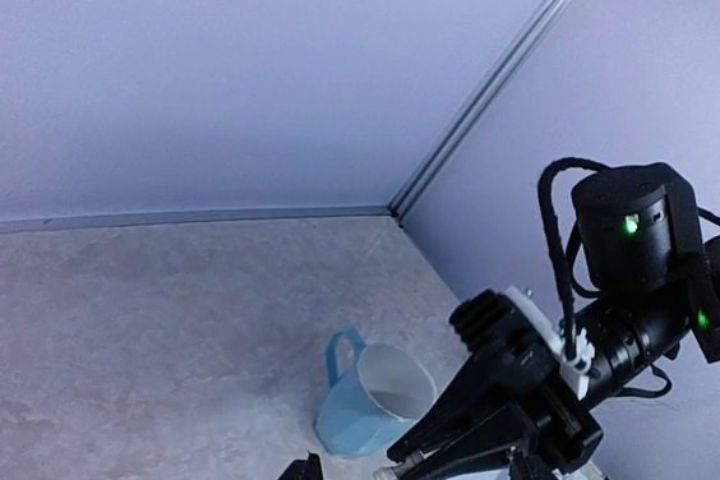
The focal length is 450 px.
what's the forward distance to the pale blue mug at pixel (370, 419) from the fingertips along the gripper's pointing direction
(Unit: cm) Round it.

I'd say 20 cm.

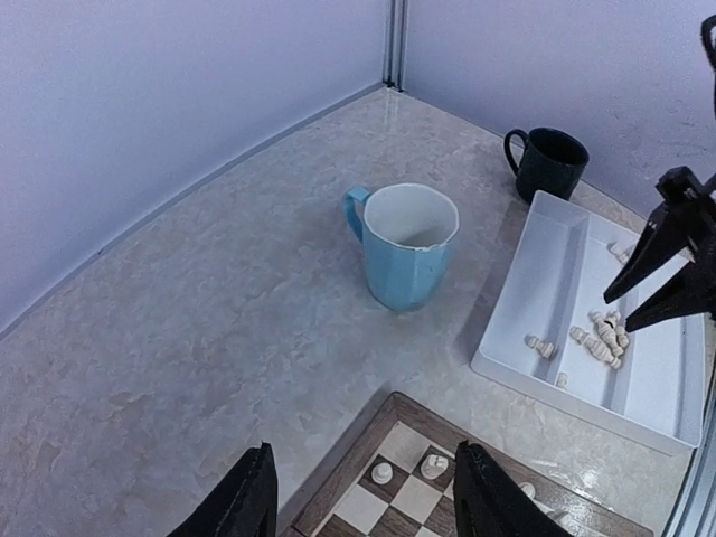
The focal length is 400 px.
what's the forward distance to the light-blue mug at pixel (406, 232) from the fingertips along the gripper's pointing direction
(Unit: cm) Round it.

I'd say 30 cm.

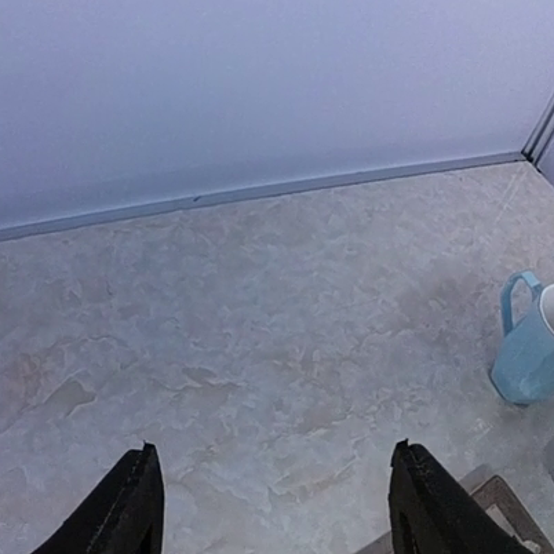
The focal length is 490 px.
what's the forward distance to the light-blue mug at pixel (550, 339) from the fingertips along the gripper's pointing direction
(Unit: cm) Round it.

I'd say 22 cm.

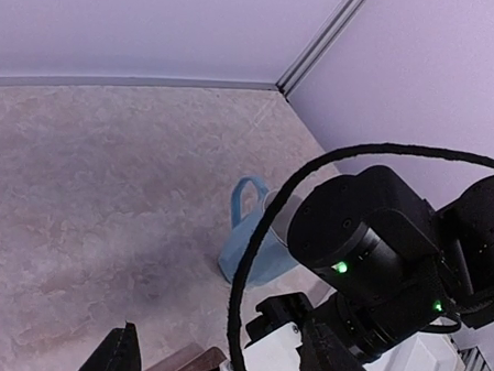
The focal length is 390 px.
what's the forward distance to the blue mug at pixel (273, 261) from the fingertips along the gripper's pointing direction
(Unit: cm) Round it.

I'd say 23 cm.

